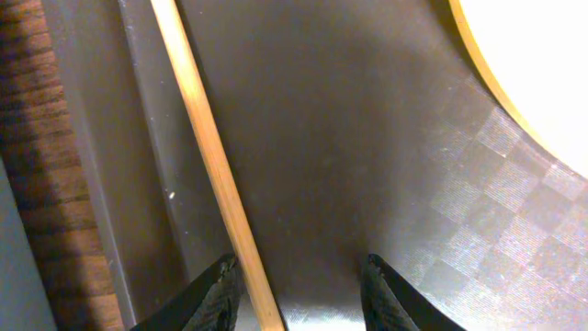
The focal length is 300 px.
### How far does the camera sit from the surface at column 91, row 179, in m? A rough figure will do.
0.09 metres

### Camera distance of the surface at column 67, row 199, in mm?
97 millimetres

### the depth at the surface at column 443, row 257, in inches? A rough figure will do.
4 inches

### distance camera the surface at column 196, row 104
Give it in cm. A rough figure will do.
9 centimetres

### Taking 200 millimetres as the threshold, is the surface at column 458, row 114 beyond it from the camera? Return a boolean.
false

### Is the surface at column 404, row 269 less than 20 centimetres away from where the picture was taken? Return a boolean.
true

